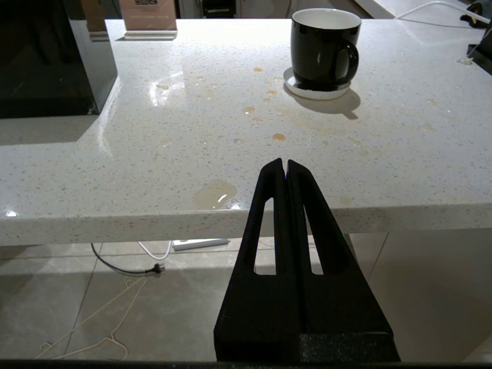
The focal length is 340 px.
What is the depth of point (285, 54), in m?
0.60
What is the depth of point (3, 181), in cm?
34.1
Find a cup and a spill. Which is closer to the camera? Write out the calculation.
Cup: pixel (325, 27), depth ≈ 44.9 cm
Spill: pixel (218, 192), depth ≈ 33.5 cm
Comparison: 33.5 < 44.9
Answer: spill
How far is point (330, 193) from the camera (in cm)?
33.7
